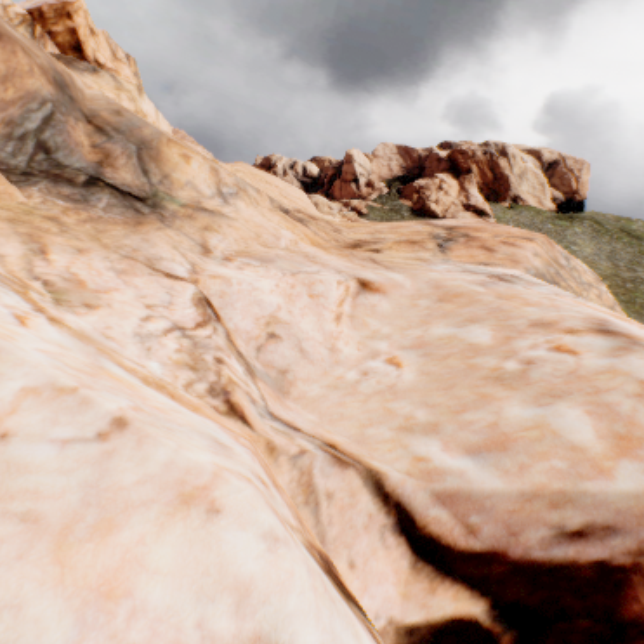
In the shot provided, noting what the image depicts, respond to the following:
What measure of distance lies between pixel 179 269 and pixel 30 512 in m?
6.24

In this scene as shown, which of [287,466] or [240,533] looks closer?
[240,533]

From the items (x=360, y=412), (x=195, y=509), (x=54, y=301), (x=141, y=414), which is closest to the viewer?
(x=195, y=509)

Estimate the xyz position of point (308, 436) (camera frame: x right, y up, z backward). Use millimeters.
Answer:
(-161, -1241, -6552)

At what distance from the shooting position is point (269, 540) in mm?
3286

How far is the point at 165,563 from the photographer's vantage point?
9.79 ft

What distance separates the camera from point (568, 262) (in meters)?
15.5

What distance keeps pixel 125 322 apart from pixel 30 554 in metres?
4.38

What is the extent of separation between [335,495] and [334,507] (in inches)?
4.5

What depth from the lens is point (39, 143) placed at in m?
10.6

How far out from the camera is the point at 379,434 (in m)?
7.26

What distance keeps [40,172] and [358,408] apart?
7394 millimetres

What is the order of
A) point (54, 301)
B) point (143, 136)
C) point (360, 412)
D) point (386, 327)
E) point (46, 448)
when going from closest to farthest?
point (46, 448)
point (54, 301)
point (360, 412)
point (386, 327)
point (143, 136)

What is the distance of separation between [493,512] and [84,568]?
178 inches

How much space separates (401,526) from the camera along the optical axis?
20.0 ft

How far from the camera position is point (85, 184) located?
1035 cm

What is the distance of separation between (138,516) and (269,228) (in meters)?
10.9

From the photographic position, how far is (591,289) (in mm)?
15004

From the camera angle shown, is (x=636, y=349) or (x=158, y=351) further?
(x=636, y=349)

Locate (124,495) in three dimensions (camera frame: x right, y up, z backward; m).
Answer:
(-1.08, -0.92, -3.22)

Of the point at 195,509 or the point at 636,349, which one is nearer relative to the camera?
the point at 195,509

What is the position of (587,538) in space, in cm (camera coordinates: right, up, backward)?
(262, -208, -591)

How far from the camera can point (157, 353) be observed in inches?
256
